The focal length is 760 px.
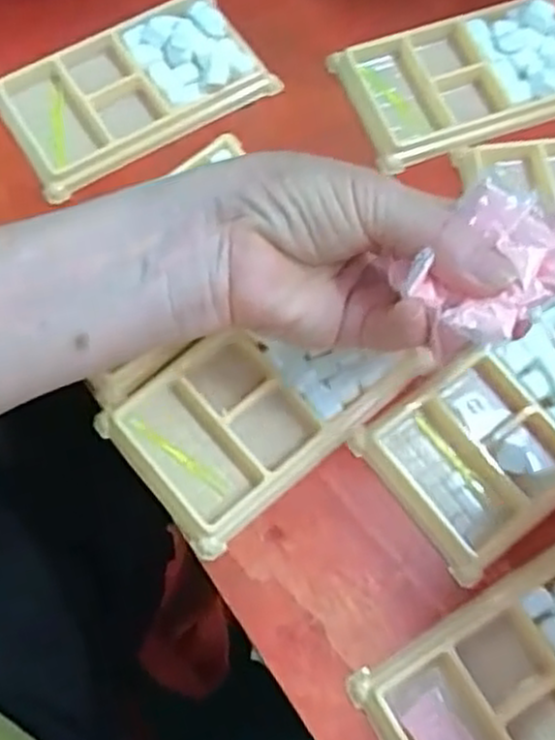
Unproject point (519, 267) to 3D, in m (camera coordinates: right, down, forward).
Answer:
(0.085, -0.036, 0.269)

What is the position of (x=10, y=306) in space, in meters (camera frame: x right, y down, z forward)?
(-0.096, -0.023, 0.269)

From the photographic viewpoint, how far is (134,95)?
1.313 ft

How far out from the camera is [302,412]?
34.4 cm

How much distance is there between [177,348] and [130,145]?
0.387ft

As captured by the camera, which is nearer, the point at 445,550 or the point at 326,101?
the point at 445,550

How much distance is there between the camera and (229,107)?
1.330 feet

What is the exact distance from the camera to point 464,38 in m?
0.42

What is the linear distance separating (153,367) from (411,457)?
12.6 centimetres

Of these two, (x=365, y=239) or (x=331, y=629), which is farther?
(x=331, y=629)

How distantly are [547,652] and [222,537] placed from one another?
13.9 centimetres

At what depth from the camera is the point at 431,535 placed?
1.104 ft

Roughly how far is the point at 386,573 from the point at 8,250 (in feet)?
0.67

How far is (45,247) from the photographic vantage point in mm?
274

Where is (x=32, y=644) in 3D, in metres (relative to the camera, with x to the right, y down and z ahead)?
(-0.141, 0.157, 0.438)

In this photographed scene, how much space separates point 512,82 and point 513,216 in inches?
6.57

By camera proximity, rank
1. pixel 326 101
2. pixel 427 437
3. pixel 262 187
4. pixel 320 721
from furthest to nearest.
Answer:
pixel 326 101 → pixel 427 437 → pixel 320 721 → pixel 262 187

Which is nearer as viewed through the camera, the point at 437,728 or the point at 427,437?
the point at 437,728

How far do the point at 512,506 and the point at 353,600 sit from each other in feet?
0.26

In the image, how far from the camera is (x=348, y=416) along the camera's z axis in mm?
342

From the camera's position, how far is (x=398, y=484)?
1.113ft

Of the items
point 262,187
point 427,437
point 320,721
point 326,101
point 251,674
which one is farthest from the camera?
point 251,674

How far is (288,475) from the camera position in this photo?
330mm
